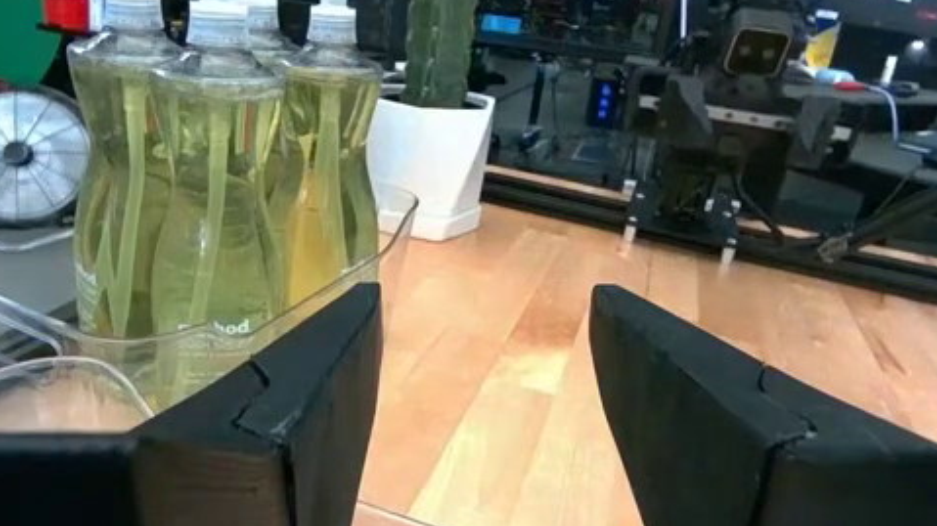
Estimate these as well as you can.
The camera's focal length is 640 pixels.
### Gripper needs to go left or right to reach the pump bottle near x=124, y=192? Answer in a sentence.
Compared with the jaws, the pump bottle near x=124, y=192 is off to the left.

### Guess how far the pump bottle near x=124, y=192 is from the lens. Answer in a sentence.
From where the picture was taken, the pump bottle near x=124, y=192 is about 13.1 inches away.

